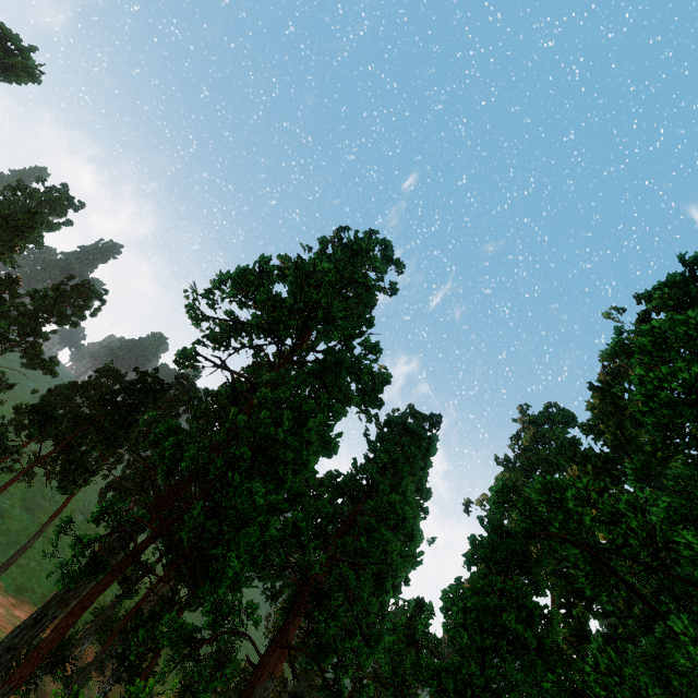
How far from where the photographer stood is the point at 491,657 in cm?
1404

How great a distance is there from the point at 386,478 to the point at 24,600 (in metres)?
48.4

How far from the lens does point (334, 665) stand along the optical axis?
1884 centimetres

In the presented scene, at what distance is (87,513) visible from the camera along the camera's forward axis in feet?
210

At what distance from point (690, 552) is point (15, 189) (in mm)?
83186

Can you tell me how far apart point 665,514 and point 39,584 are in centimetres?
6519

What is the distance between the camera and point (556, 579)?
38.1 meters

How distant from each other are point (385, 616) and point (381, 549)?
4009mm

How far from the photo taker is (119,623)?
2745 cm

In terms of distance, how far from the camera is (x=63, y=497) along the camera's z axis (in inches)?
2420

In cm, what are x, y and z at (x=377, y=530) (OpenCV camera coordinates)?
(171, 1072, 2061)

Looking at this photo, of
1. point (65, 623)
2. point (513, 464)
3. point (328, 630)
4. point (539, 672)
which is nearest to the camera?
point (539, 672)

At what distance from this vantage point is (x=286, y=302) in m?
30.4

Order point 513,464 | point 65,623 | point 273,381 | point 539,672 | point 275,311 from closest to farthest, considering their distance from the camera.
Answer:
point 539,672, point 65,623, point 273,381, point 275,311, point 513,464

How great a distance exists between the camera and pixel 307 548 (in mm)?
19734

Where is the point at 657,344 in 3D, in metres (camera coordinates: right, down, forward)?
(12.16, -0.19, 13.77)

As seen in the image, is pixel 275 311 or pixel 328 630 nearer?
pixel 328 630

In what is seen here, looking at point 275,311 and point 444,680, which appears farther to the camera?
point 275,311

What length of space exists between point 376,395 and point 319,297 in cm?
1177

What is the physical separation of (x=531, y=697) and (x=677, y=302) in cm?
1868

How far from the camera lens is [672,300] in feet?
56.7

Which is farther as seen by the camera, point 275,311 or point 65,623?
point 275,311

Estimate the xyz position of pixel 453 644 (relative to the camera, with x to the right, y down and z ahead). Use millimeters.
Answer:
(4379, 12402, 14672)
